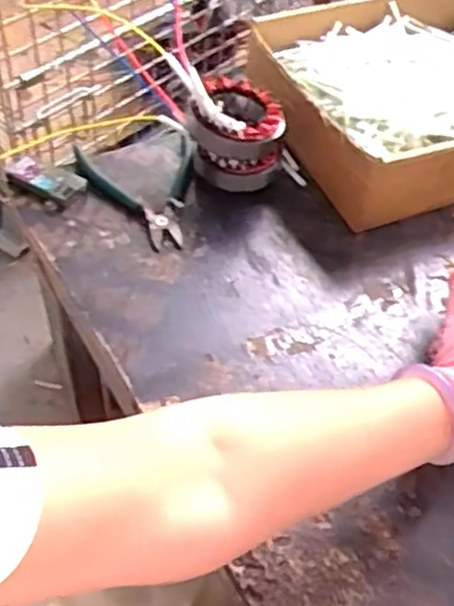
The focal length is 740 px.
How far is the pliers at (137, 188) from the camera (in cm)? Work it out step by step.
Edge pixels: (157, 133), (157, 251)
True span across the view ≈ 11.3 cm
Span in the image = 251 - 133 = 118 px
Distance = focal length · true span / span in the image = 740 · 11.3 / 118 = 70.9 cm
